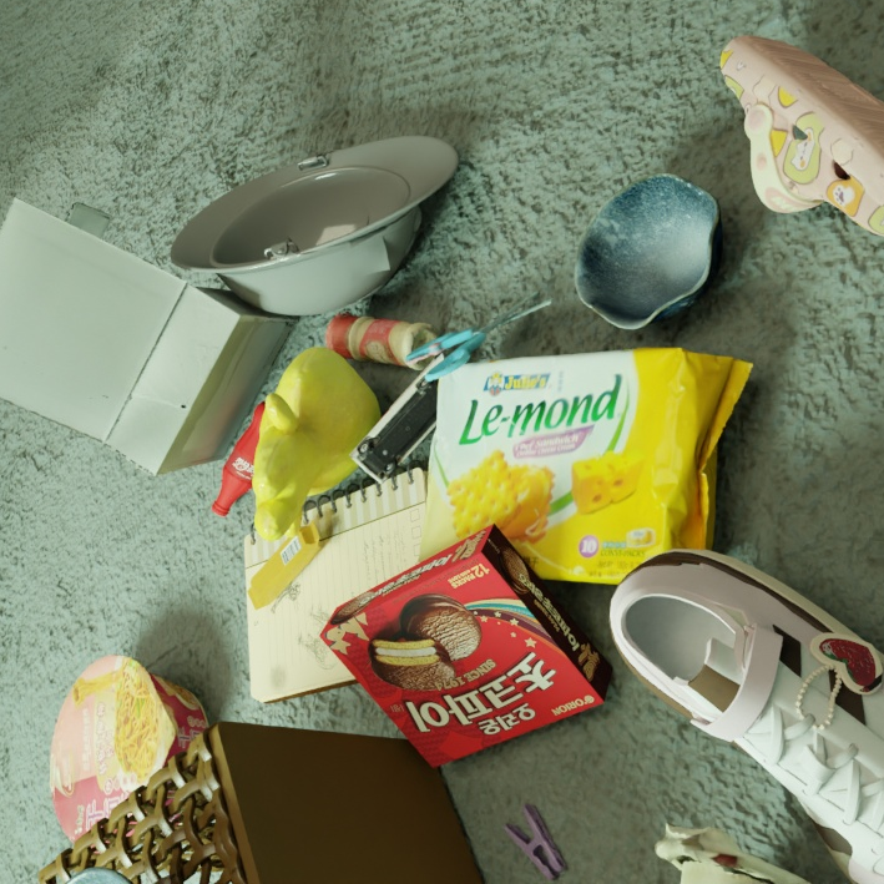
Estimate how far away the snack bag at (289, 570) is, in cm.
99.4
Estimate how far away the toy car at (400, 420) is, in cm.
93.6
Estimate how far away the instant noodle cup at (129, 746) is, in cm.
107.9
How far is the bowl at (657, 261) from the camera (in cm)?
79.8
